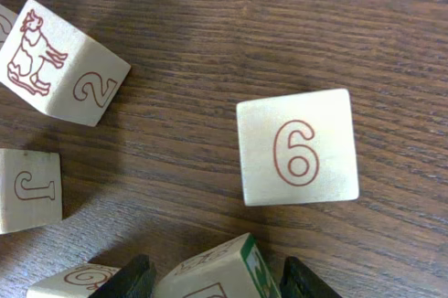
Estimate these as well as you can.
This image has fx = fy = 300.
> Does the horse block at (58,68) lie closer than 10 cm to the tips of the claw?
Yes.
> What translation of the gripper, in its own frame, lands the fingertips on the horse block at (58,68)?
Left: 5.3 cm; up: 5.9 cm; forward: 3.1 cm.
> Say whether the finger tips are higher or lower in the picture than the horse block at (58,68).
Lower.
